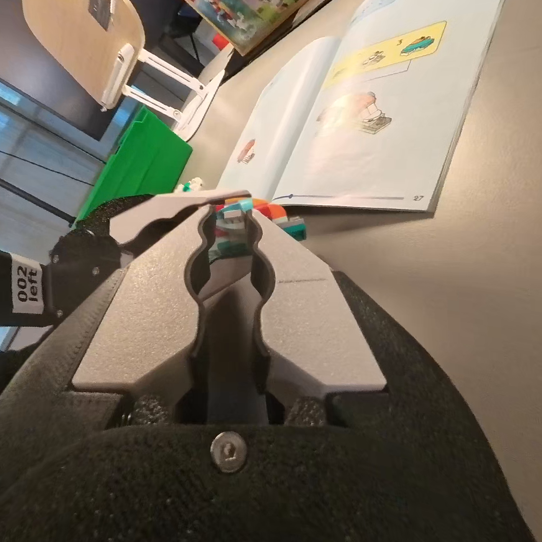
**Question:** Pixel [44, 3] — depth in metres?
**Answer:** 0.465

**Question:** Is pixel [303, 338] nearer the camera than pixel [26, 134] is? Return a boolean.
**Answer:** true

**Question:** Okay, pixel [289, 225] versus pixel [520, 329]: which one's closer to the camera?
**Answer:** pixel [520, 329]

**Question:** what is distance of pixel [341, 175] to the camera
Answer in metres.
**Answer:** 0.174

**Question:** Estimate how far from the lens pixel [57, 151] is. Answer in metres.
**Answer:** 2.388

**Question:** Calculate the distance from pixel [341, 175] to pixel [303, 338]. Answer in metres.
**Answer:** 0.123

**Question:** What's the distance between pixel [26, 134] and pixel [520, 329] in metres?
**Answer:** 3.245

